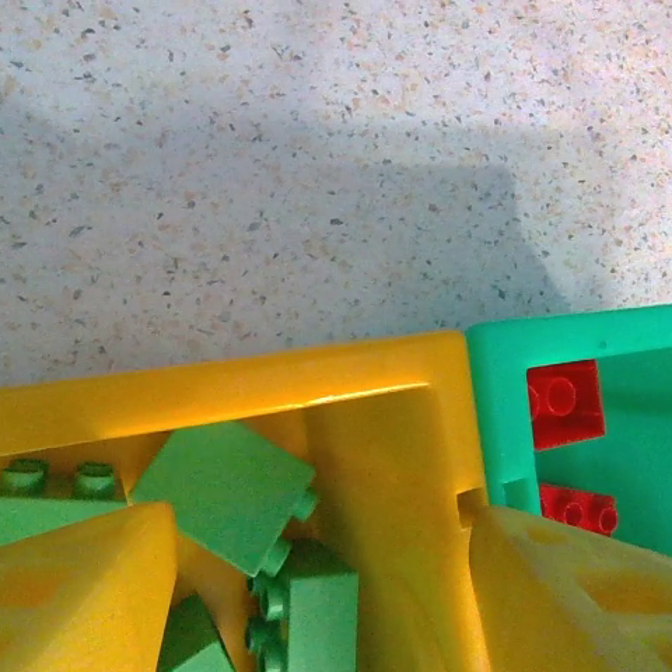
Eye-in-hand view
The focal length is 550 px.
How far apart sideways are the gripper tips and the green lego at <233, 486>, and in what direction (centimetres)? 2.3 cm to the left
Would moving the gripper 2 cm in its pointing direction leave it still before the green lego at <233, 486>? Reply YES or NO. YES
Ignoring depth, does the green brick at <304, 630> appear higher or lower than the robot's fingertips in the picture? lower
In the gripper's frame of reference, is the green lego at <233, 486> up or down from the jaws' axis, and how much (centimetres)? 2.7 cm down
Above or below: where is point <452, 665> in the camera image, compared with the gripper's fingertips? below
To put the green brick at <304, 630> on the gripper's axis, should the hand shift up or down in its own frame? down
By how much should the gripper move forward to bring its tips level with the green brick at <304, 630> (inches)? 0.8 in
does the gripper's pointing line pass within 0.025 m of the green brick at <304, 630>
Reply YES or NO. NO
